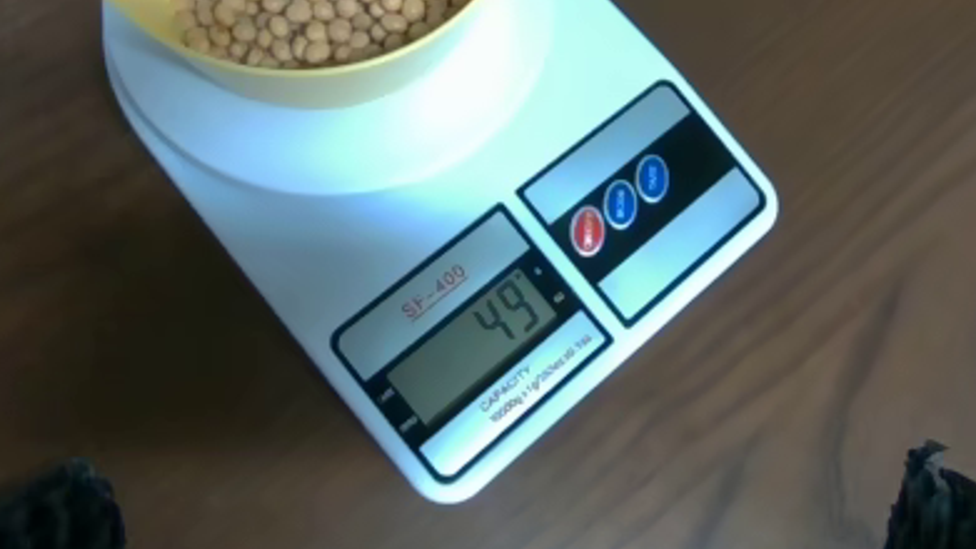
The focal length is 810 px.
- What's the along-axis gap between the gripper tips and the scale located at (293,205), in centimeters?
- 15.2cm
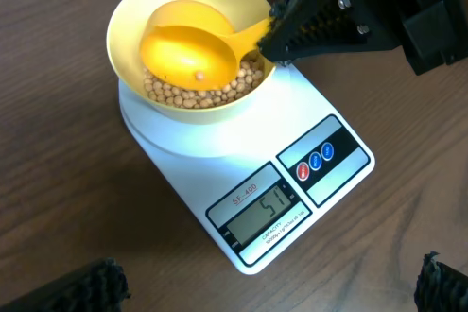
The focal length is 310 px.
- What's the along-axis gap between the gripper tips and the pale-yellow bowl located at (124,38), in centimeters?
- 16.4cm
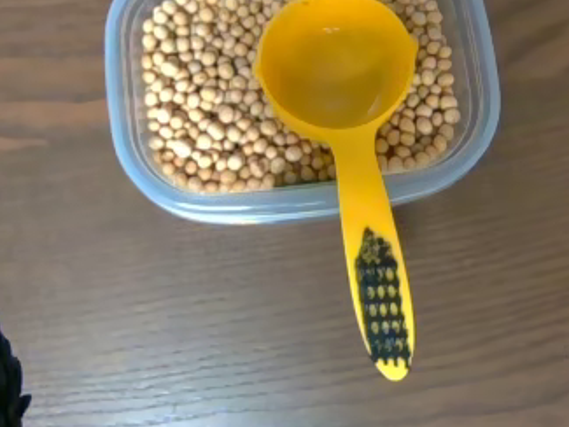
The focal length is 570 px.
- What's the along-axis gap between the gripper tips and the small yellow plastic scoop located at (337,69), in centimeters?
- 17.2cm
